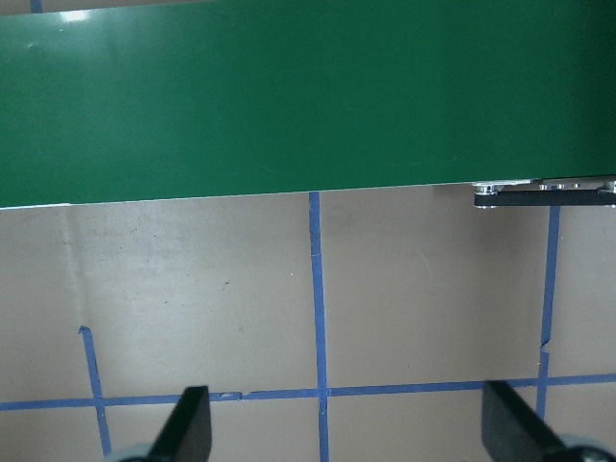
In this picture, how far from the camera is the spot at pixel (500,186) (inches)? -> Roughly 15.4 in.
In this picture, how far from the camera is the spot at pixel (206,96) (inches)? -> Roughly 13.9 in.
In this picture, how far from the camera is the spot at pixel (13,346) (inches)? -> Roughly 18.6 in.
In this picture, how far from the camera is the spot at pixel (47,434) (inches)? -> Roughly 19.6 in.
In this picture, how far from the camera is the spot at pixel (190,122) (inches)? -> Roughly 14.1 in.
In this picture, how far from the camera is the spot at pixel (172,307) (inches)? -> Roughly 18.3 in.
Estimate depth: the spot at pixel (412,147). Give it in inches. -> The spot at pixel (412,147) sits about 14.1 in away.
Give me the direct distance from the spot at pixel (206,96) to the spot at pixel (172,307). Give it in inches. -> roughly 8.8 in
